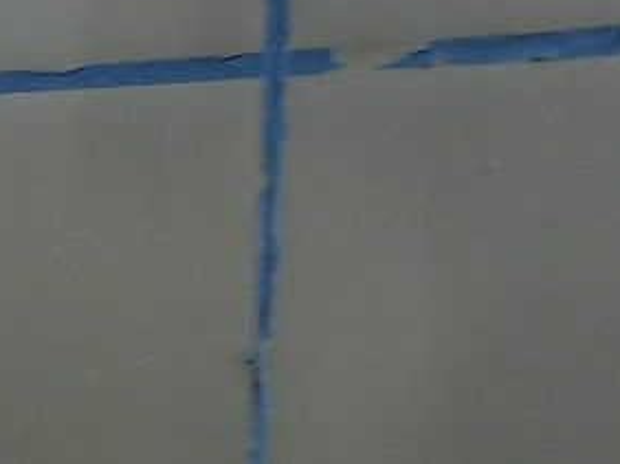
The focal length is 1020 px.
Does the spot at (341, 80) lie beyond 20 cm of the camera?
yep
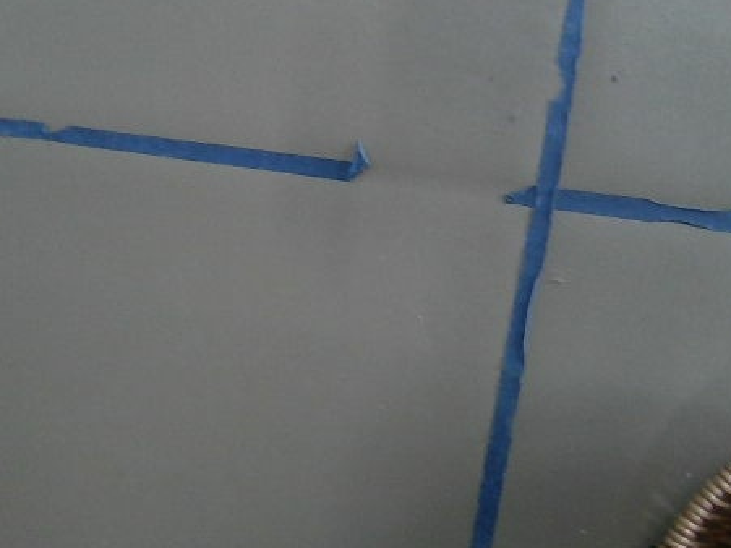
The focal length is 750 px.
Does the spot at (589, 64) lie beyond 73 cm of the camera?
nope
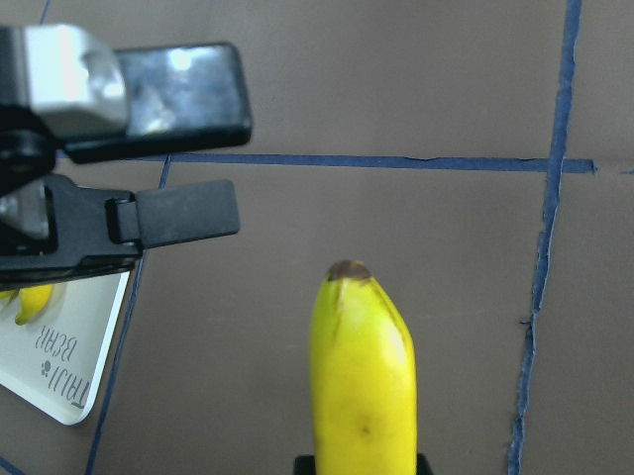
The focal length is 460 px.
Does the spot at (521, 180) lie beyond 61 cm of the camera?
nope
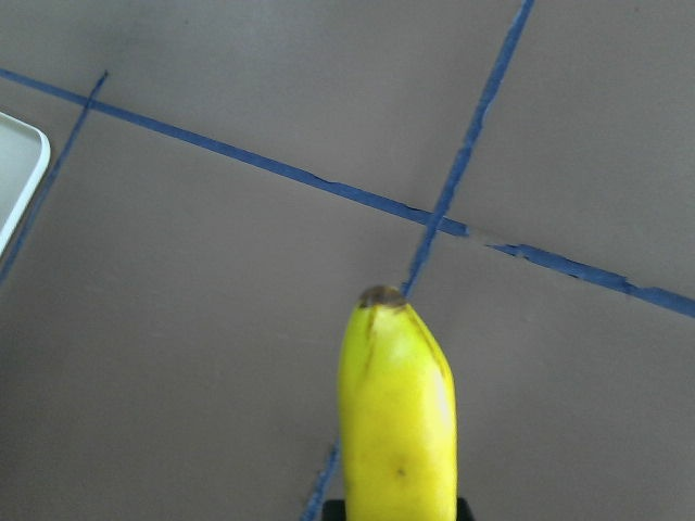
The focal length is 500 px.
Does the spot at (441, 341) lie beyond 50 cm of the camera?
nope
